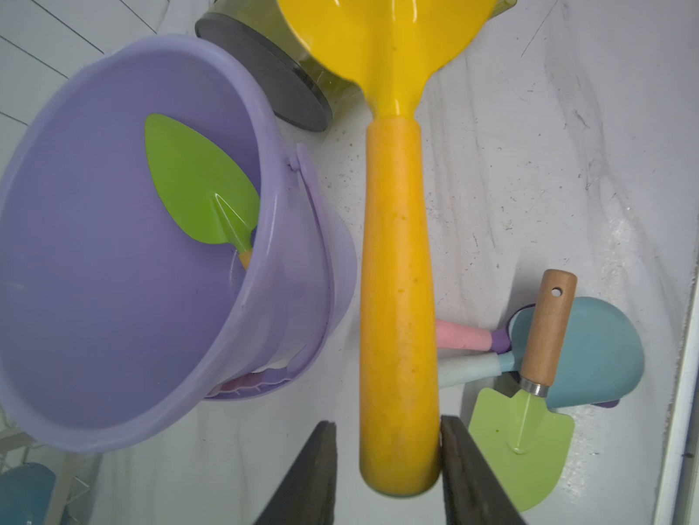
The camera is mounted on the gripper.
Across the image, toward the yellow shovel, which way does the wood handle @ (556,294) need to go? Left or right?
left
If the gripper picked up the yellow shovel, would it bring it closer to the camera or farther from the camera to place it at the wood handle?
farther
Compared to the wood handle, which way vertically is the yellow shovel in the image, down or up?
up
